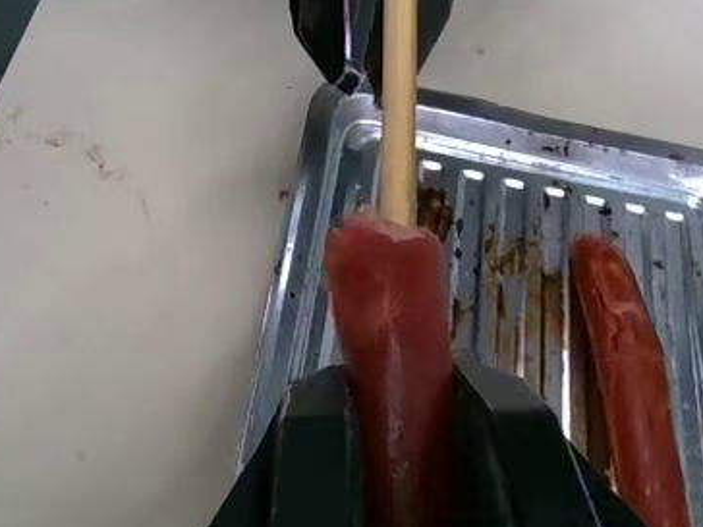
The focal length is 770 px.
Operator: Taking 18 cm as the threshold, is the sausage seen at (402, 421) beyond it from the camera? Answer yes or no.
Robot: No
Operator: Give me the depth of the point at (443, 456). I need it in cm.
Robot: 8.3 cm
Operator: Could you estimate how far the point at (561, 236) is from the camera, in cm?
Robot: 21.8 cm
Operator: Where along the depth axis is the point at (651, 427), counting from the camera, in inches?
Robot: 7.0 in
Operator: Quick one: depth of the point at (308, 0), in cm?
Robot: 12.8 cm
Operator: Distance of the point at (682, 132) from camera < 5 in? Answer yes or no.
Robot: No
